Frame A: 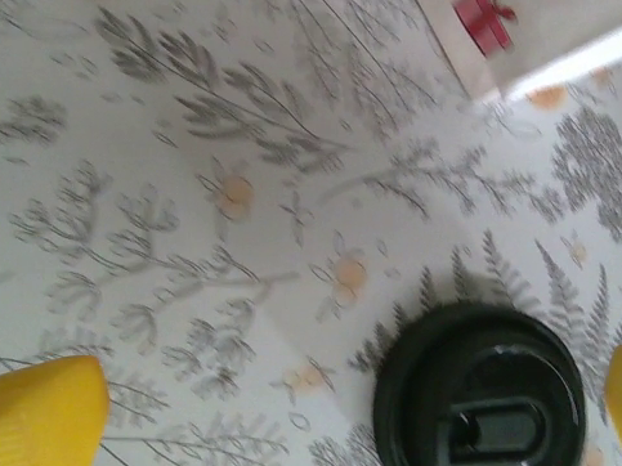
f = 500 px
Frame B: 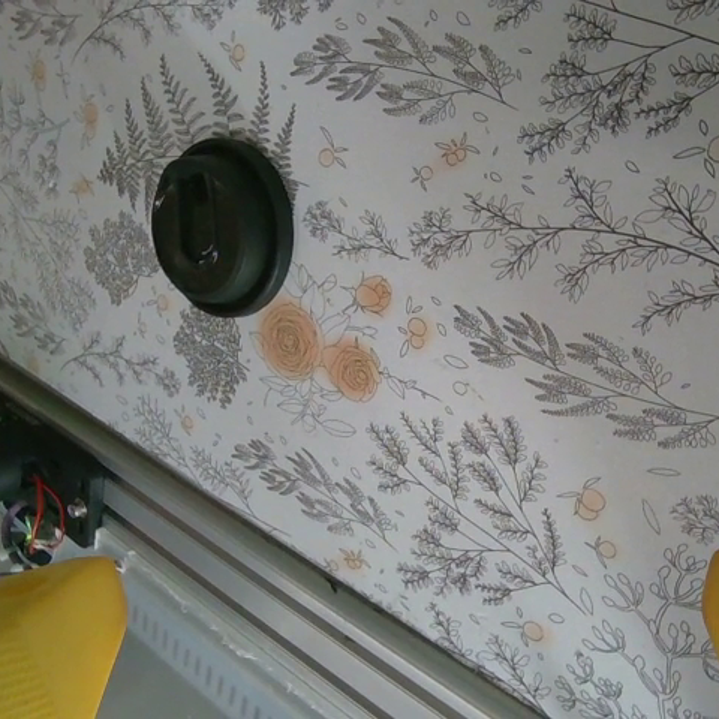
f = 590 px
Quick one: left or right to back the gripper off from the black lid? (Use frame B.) right
